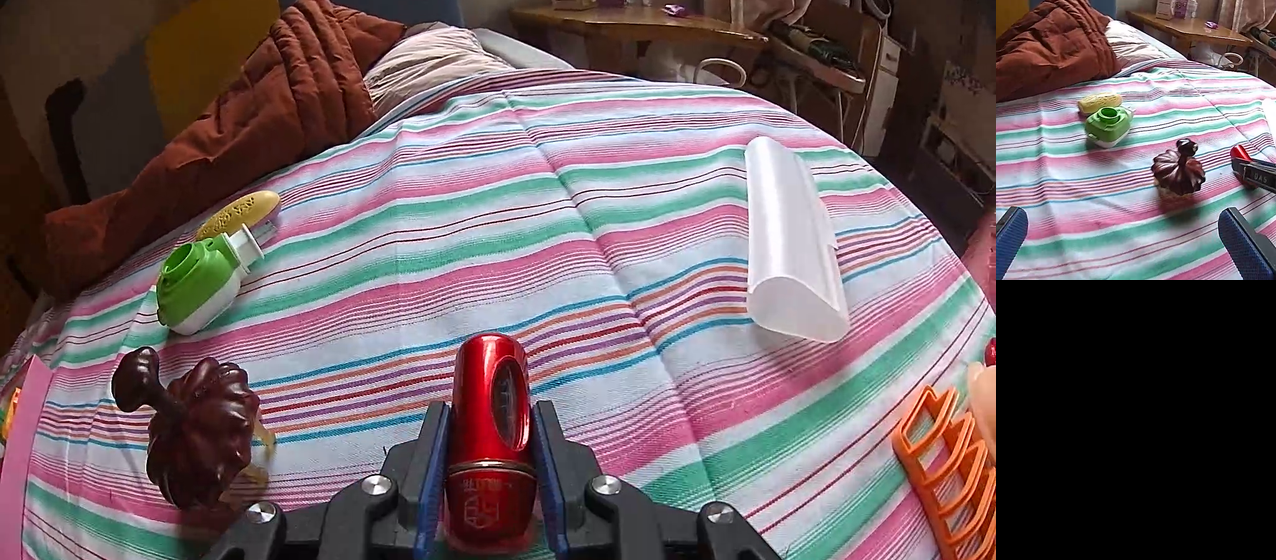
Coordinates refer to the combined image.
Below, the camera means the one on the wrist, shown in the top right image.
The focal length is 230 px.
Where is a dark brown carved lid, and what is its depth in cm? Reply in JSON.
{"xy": [1178, 173], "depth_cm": 23.8}
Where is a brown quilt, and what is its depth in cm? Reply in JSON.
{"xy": [1035, 52], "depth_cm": 39.1}
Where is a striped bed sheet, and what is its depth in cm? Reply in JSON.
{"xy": [1087, 208], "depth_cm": 23.4}
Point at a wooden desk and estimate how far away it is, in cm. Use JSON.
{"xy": [1188, 28], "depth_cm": 93.3}
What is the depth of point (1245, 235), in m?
0.083
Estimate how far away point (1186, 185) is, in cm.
23.4
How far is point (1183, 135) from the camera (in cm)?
34.7
